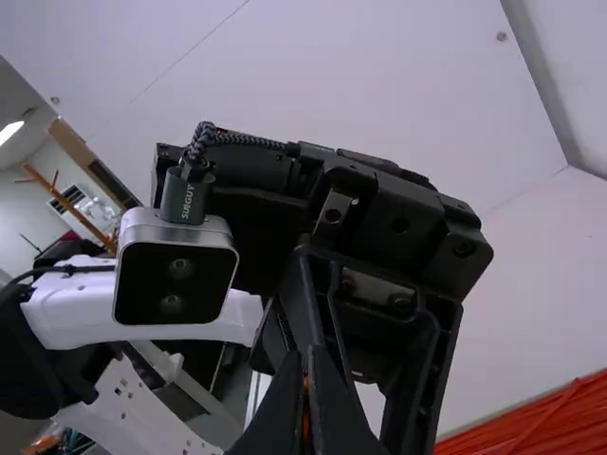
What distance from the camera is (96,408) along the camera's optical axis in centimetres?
32.5

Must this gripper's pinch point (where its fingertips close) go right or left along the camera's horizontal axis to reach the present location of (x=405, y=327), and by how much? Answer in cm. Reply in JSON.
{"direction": "right", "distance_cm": 3.5}

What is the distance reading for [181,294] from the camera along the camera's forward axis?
14.2cm

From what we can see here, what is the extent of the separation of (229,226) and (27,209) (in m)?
4.263

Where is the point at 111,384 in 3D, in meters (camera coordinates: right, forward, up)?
(-0.180, 0.344, -0.142)

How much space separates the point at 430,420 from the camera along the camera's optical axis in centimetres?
10.6

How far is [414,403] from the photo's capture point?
0.357 feet

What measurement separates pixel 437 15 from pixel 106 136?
0.645 metres

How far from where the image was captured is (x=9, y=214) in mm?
3447

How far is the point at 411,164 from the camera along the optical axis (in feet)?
2.461

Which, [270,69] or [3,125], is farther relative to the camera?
[3,125]

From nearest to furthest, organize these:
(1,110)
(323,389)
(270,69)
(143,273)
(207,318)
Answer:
(323,389) → (143,273) → (207,318) → (270,69) → (1,110)

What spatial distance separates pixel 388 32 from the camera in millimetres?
647

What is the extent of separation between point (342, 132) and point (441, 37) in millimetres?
236

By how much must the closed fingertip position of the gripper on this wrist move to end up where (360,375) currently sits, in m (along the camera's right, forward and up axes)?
(0.021, 0.048, -0.021)

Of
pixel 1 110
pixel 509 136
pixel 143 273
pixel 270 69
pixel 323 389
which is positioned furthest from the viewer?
pixel 1 110

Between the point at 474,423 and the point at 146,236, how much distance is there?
0.514 m

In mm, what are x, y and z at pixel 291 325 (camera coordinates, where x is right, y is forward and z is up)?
(-4, 128, -32)

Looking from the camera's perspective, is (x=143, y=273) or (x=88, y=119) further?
(x=88, y=119)

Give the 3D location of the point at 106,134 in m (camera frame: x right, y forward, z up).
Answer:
(-0.381, 0.711, 0.189)

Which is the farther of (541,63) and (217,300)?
(541,63)

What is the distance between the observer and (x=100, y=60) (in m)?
0.654

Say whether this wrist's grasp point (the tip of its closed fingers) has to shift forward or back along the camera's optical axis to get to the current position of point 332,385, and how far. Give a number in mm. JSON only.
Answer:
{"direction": "back", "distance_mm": 23}

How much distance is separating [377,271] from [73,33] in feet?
2.455

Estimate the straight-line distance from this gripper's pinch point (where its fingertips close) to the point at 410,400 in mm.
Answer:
40

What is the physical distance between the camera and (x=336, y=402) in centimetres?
6.6

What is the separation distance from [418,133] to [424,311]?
657mm
